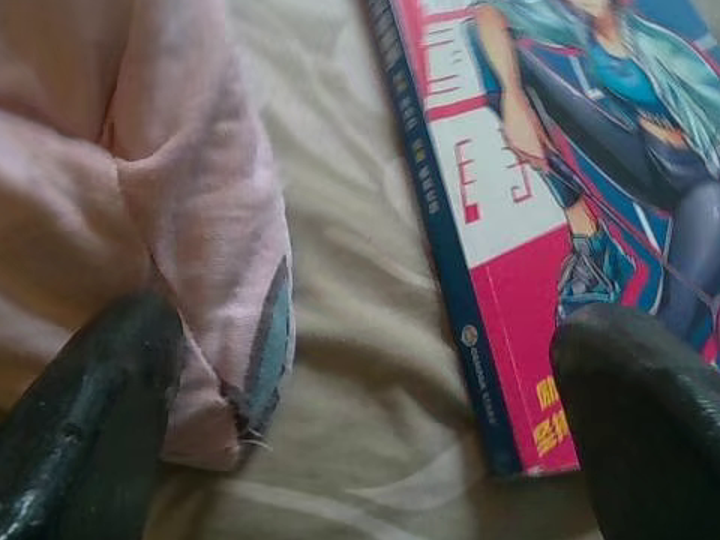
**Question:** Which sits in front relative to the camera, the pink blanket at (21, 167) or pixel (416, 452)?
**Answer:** the pink blanket at (21, 167)

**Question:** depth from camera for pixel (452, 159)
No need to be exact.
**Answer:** 17 centimeters

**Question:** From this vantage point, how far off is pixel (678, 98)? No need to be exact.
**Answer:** 22 centimeters

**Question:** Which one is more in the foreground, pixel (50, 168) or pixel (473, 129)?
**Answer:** pixel (50, 168)

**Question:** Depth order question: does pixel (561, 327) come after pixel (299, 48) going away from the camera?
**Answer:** no

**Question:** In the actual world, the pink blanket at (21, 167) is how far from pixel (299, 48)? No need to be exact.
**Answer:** 10 centimeters

